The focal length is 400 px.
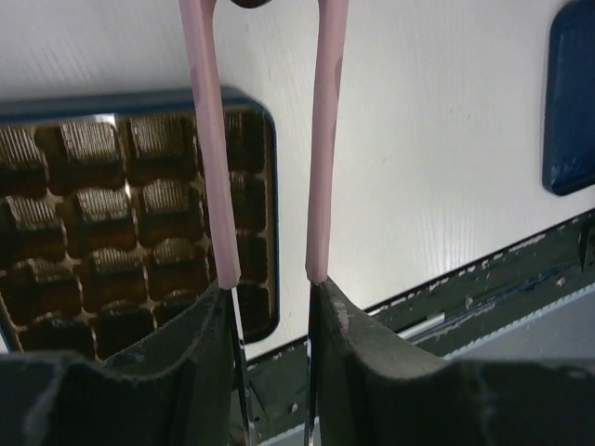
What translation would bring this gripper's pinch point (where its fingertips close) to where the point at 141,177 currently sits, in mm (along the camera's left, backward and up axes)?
(86, -92, 47)

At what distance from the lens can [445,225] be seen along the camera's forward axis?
40.1 centimetres

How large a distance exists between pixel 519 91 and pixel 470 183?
0.290 feet

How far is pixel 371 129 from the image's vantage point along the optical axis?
1.078 ft

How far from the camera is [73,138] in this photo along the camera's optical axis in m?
0.218

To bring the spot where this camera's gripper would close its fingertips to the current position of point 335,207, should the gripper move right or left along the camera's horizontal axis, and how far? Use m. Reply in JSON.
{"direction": "right", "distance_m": 0.041}

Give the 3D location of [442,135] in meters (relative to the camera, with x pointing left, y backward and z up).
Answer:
(-0.126, -0.353, 0.076)

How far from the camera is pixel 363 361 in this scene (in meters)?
0.065

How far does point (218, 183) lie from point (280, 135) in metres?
0.201

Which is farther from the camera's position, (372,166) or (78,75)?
(372,166)

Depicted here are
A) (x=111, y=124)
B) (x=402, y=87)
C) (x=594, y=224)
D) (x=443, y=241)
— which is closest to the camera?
(x=111, y=124)

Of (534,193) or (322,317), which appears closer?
(322,317)

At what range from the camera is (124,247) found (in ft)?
0.846

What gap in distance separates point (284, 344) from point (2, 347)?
24.1cm

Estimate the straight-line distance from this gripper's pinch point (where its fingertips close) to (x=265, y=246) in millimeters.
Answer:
135

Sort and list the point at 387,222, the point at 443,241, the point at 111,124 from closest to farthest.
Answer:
the point at 111,124 → the point at 387,222 → the point at 443,241

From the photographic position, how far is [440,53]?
1.048ft

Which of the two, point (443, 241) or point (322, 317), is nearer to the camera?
point (322, 317)

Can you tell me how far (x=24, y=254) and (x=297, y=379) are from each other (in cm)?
29.1

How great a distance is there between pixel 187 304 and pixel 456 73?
0.280 metres

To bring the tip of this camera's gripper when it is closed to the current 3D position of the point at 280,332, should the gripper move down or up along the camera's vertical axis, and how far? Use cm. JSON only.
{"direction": "down", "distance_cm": 8.8}

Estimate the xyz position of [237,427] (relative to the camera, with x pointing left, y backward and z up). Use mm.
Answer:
(61, -404, -208)

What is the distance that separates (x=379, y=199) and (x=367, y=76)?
0.107 meters

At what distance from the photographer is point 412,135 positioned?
1.128 ft

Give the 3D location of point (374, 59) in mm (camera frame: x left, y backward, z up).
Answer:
(-57, -304, 122)

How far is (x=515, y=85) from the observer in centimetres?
35.6

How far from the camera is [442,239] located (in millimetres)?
408
